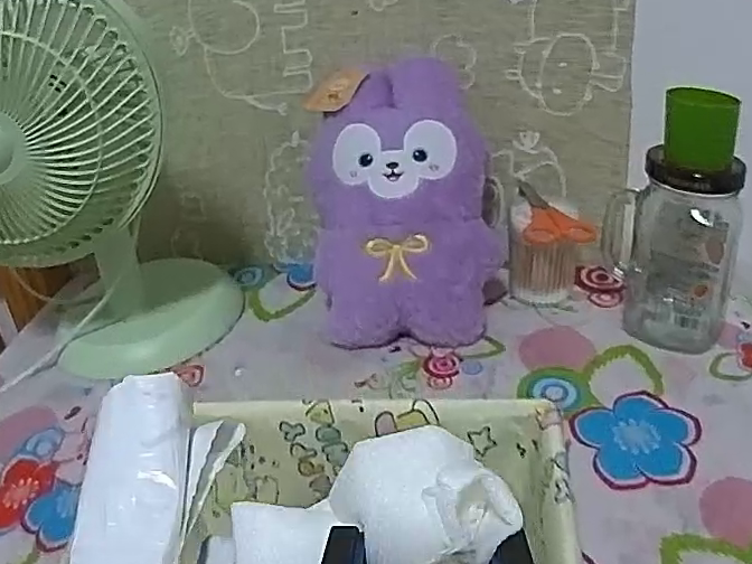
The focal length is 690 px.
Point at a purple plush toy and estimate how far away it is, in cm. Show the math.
Position in the image: (407, 252)
Edges: (319, 211), (481, 198)
Size in the image = √((481 − 319)² + (211 − 198)²) = 163 px
True size ≈ 12.0 cm
Distance = focal length × true size / size in the image = 690 × 12.0 / 163 = 50.8 cm
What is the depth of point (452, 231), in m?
0.49
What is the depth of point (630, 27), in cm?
48.8
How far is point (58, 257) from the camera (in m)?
0.44
